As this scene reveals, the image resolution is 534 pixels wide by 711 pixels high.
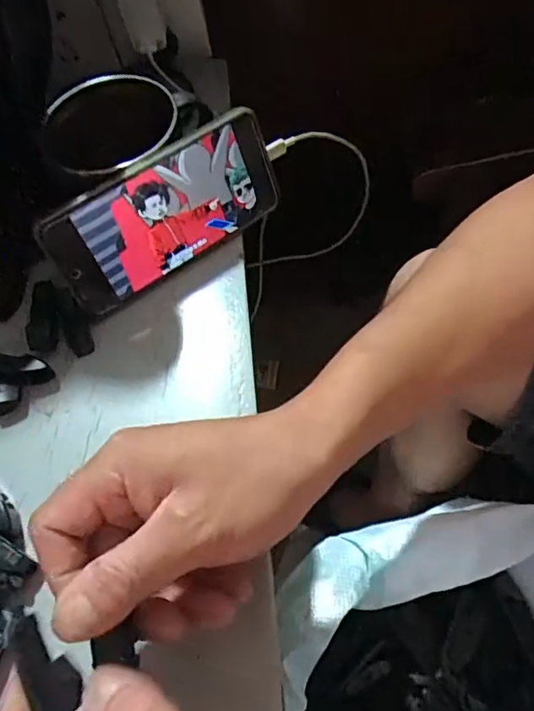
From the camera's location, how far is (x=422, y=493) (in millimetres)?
578

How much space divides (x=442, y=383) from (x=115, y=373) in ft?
0.658

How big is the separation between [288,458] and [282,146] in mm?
248

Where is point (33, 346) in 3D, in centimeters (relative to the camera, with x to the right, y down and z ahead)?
(-15.4, -0.6, 37.3)

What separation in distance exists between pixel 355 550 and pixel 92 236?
272mm

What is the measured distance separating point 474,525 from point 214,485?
0.770 feet

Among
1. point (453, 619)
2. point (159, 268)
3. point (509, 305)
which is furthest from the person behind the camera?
point (453, 619)

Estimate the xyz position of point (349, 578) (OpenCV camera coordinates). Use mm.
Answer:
(55, 148, 377)

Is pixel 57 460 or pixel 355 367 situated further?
pixel 57 460

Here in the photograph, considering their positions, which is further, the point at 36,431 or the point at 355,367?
the point at 36,431

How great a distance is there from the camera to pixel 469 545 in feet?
1.290

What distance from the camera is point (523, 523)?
38.7 centimetres

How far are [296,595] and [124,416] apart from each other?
16.6 centimetres

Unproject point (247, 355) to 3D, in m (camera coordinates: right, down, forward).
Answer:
(-0.012, 0.000, 0.365)

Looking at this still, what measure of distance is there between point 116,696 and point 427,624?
0.323 metres

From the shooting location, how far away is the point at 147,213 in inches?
14.46

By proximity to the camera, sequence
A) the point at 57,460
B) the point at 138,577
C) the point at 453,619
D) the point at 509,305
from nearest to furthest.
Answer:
the point at 138,577
the point at 509,305
the point at 57,460
the point at 453,619

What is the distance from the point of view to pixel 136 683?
202 mm

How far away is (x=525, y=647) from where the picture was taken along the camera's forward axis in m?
0.449

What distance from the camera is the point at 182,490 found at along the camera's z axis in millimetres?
227

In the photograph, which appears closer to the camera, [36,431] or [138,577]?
[138,577]

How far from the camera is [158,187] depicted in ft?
1.196

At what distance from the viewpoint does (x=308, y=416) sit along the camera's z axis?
0.837 feet
